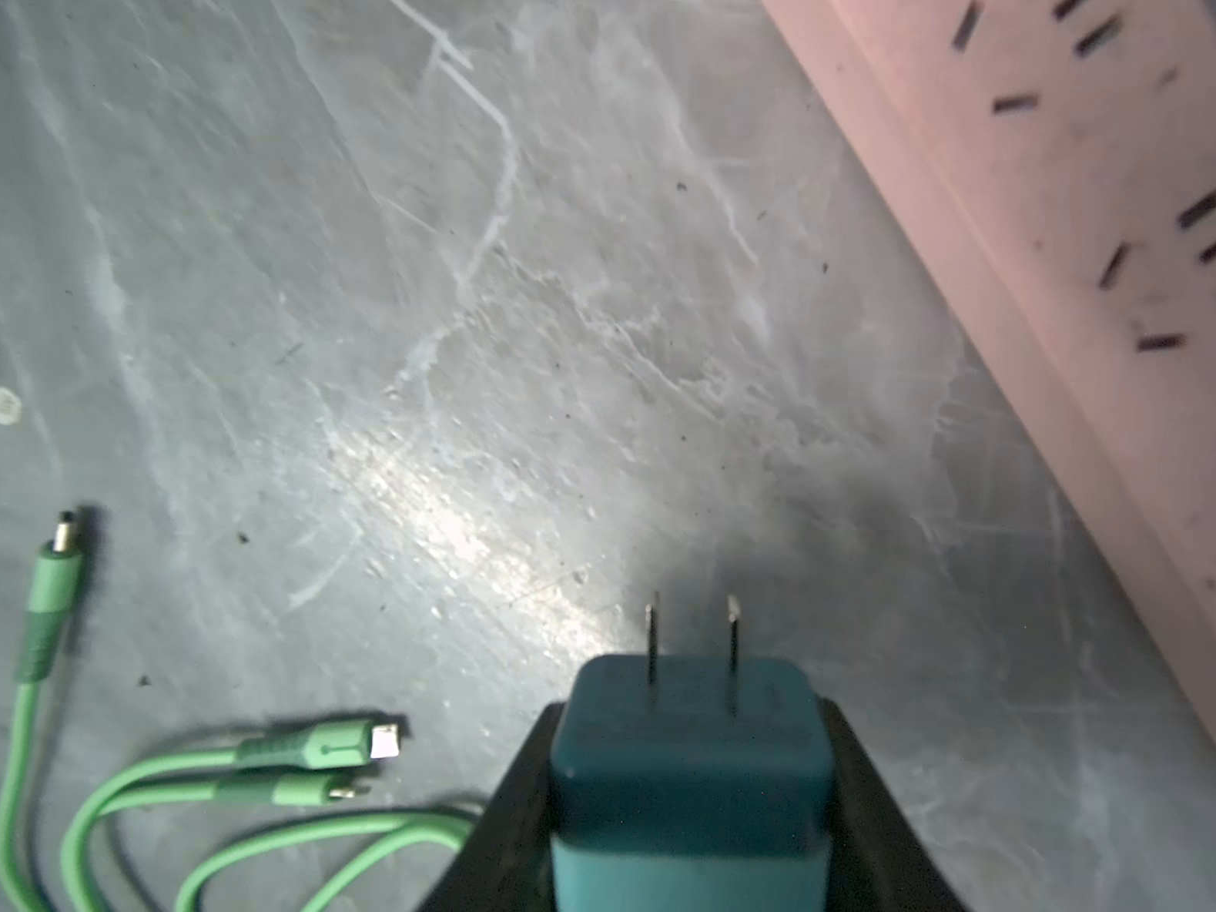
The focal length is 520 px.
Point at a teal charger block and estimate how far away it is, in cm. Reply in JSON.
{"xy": [694, 769], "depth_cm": 7.0}
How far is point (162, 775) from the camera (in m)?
0.138
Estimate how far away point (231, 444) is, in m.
0.126
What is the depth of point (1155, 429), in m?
0.083
